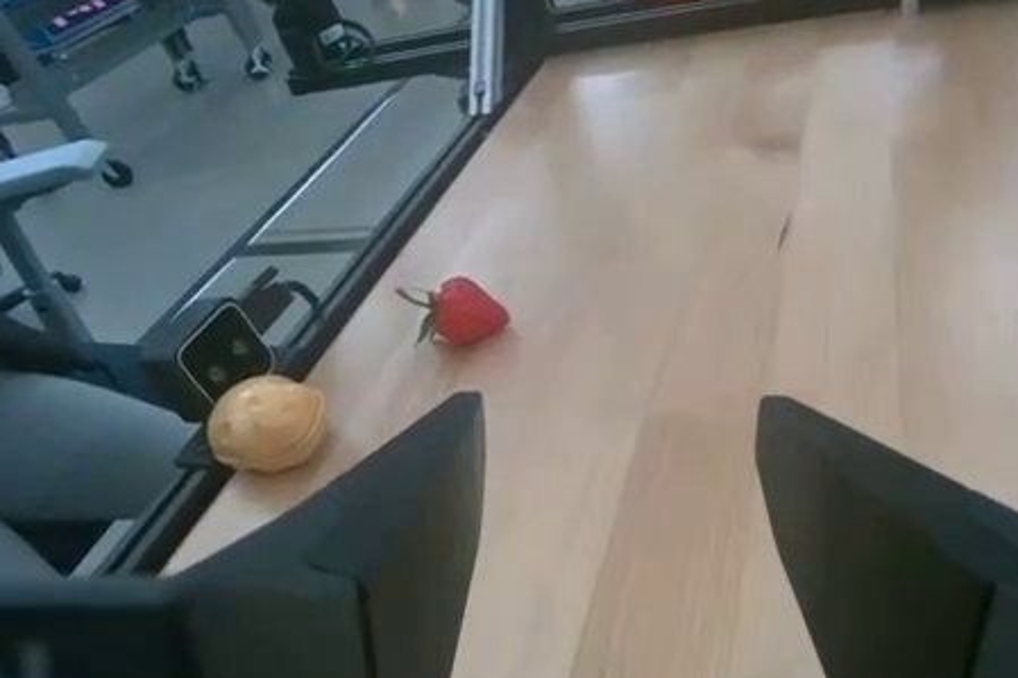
Edge to edge, the tan toy potato spans 2.1 inches.
